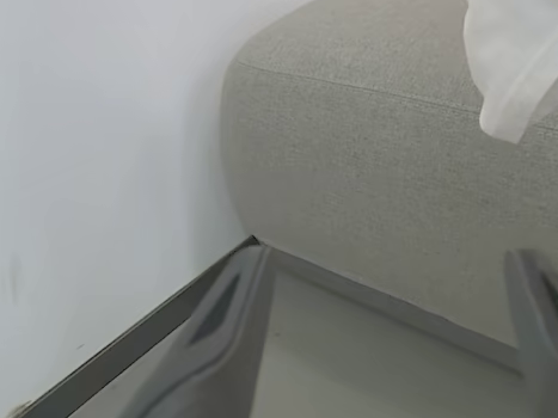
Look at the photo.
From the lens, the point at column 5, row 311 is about 64.4cm away.
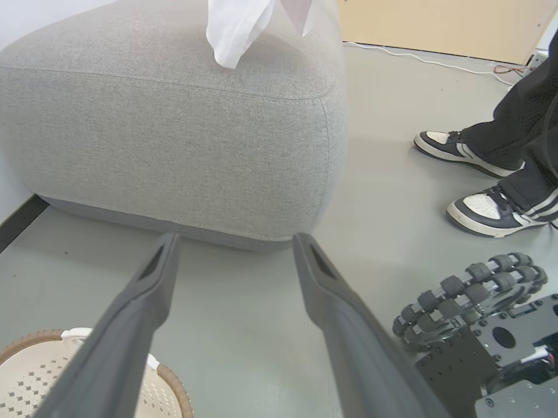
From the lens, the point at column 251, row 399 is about 38.7cm away.
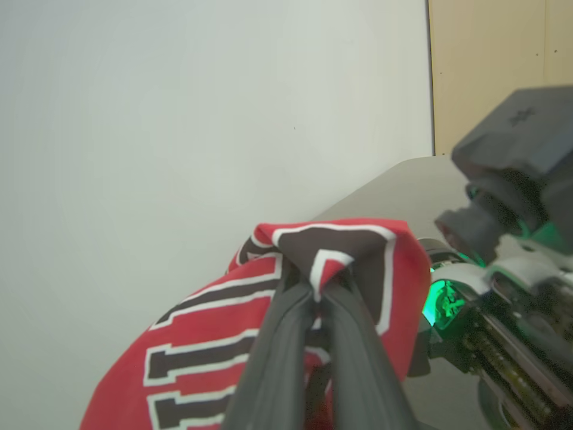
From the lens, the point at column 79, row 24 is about 45.1cm away.
